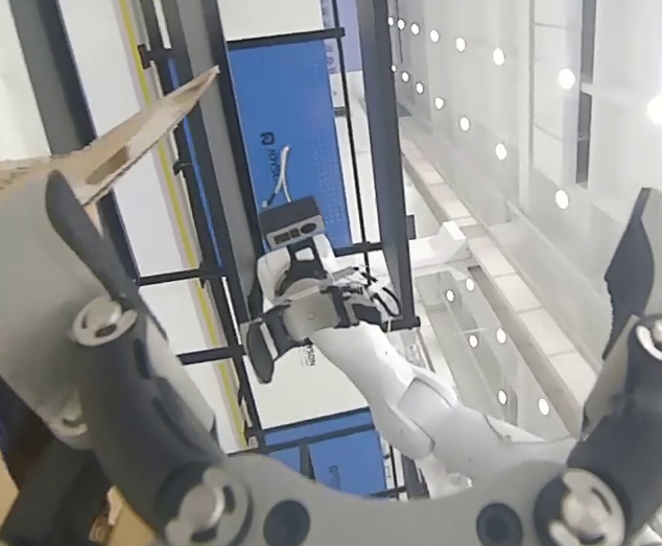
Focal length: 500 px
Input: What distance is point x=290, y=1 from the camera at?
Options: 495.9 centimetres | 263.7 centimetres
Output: 263.7 centimetres
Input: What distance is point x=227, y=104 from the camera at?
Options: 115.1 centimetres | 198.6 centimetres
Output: 115.1 centimetres
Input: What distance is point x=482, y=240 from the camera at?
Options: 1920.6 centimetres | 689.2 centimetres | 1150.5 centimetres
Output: 689.2 centimetres
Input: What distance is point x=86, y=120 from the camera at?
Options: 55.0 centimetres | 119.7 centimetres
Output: 119.7 centimetres
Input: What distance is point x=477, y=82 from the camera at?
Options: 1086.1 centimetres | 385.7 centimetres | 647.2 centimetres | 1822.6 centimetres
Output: 647.2 centimetres
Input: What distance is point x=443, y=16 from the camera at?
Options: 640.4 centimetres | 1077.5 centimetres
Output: 640.4 centimetres
